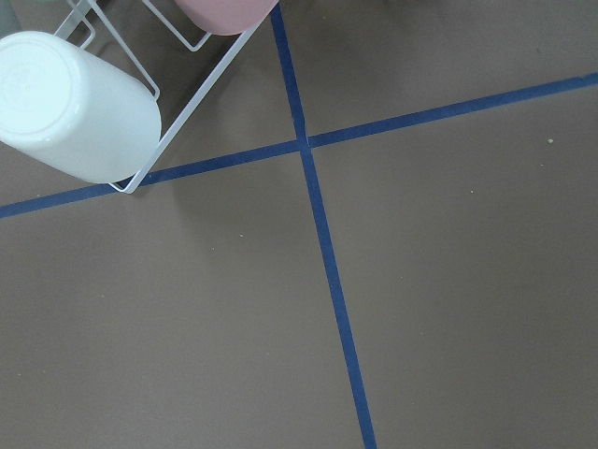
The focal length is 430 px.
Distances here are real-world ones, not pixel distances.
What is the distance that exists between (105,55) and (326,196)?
225 mm

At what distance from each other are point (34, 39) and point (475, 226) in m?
0.322

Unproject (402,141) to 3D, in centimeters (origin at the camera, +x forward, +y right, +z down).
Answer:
(36.1, 8.5, -7.1)

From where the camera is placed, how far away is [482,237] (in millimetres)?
356

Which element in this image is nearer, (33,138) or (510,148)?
(33,138)

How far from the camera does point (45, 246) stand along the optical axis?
1.217 feet

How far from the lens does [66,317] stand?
369mm

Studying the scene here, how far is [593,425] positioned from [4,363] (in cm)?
49.3

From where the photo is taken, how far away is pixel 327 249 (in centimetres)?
36.1

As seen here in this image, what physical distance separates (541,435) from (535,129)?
0.249 meters

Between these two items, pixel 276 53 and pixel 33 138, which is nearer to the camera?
pixel 33 138

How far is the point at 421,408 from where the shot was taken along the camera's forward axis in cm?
35.5

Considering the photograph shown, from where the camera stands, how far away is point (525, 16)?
0.359 metres

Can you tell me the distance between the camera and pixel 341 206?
0.362 metres

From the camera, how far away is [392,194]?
0.360 metres

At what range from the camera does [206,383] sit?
0.363 metres

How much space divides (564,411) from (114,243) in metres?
0.396

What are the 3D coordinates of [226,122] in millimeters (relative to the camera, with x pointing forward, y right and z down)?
(367, -62, -89)

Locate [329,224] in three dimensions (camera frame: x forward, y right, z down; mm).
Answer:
(362, 25, -3)

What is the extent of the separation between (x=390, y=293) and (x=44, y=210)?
0.302m
